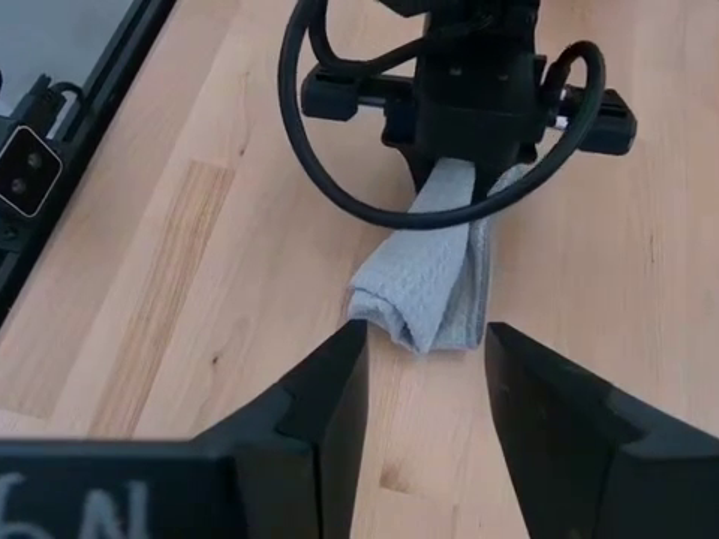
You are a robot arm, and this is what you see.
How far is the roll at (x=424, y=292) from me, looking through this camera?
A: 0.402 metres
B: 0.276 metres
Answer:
B: 0.276 metres
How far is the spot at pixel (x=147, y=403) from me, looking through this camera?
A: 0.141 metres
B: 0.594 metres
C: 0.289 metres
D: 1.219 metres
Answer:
C: 0.289 metres
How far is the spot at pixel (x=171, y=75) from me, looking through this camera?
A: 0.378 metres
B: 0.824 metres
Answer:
A: 0.378 metres
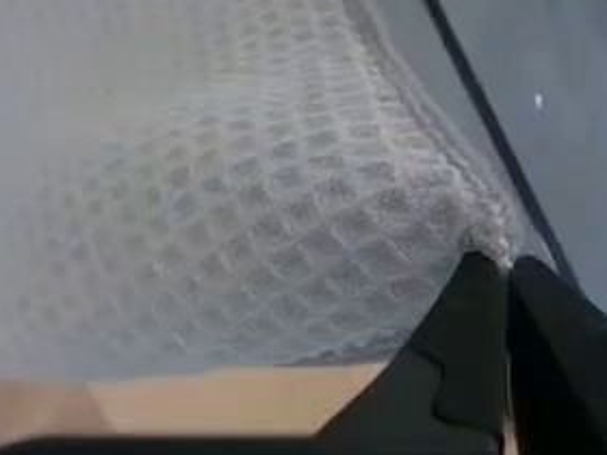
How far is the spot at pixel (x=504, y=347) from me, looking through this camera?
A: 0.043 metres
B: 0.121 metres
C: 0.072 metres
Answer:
C: 0.072 metres
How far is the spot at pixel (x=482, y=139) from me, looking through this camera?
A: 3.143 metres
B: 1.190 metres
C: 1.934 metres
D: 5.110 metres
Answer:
C: 1.934 metres
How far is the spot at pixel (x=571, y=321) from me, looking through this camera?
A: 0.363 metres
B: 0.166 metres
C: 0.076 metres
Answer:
C: 0.076 metres
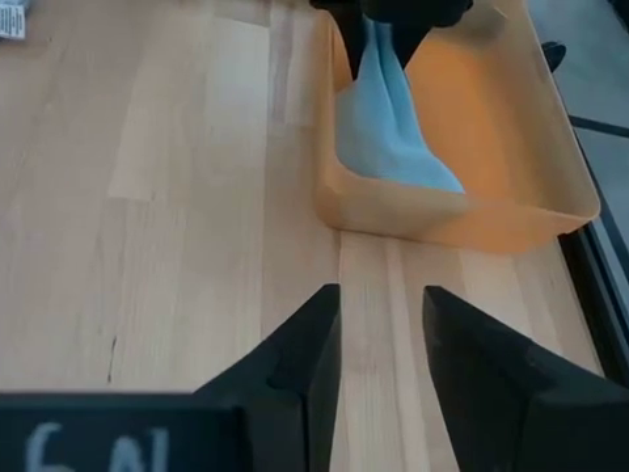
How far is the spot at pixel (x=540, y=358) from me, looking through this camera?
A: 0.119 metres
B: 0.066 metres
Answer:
B: 0.066 metres
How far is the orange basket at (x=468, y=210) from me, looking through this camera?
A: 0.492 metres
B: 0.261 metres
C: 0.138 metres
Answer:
B: 0.261 metres
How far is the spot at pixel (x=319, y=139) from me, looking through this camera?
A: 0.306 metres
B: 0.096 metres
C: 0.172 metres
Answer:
A: 0.306 metres
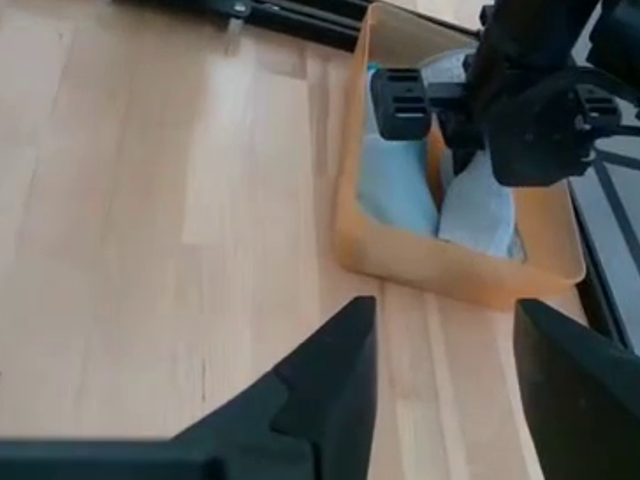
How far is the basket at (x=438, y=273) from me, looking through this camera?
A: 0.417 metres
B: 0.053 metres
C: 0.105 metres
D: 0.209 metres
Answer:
A: 0.417 metres
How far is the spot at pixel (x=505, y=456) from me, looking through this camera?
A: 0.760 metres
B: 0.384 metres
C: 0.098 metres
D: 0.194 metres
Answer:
B: 0.384 metres
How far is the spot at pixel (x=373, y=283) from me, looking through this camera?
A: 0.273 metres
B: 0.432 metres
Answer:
B: 0.432 metres
